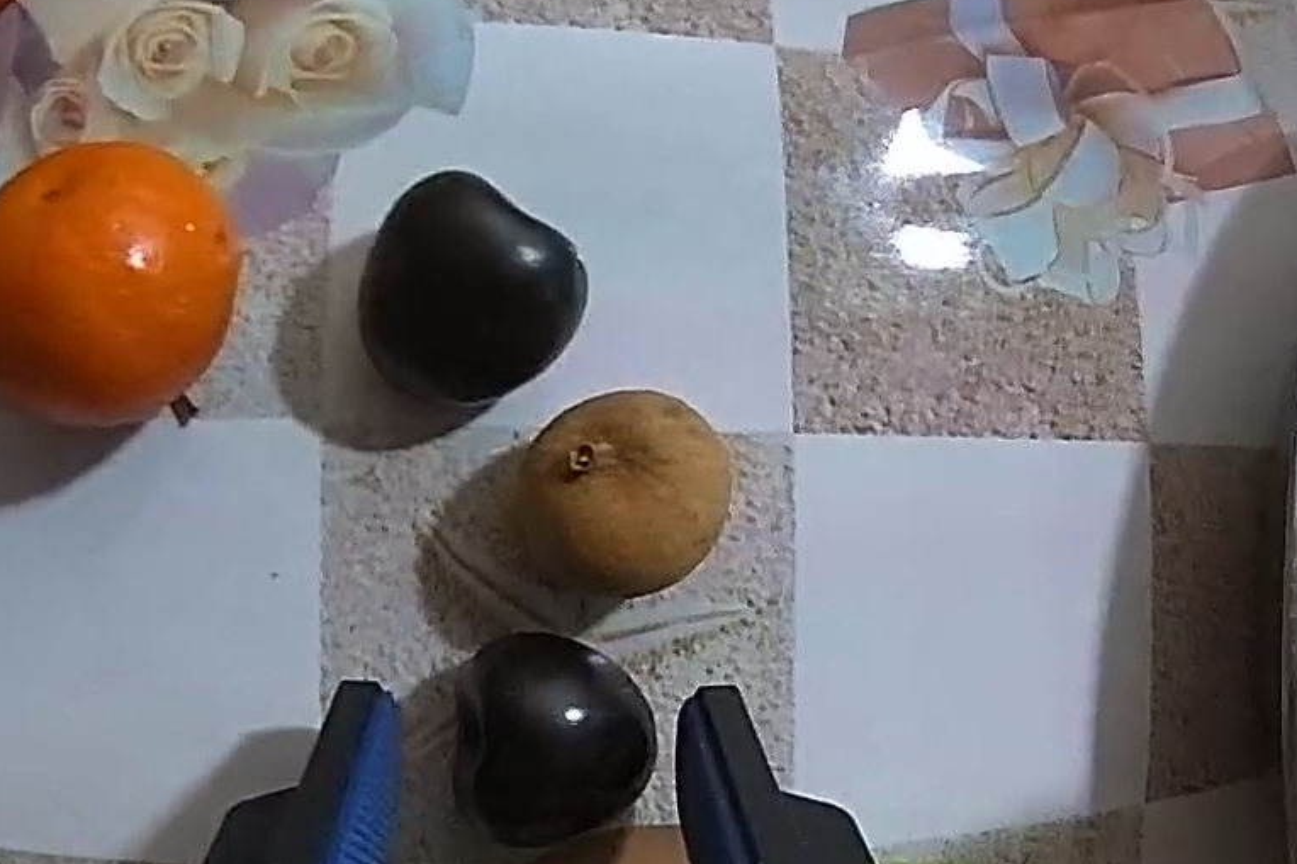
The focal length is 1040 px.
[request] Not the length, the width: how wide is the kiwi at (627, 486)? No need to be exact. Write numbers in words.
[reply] one inch
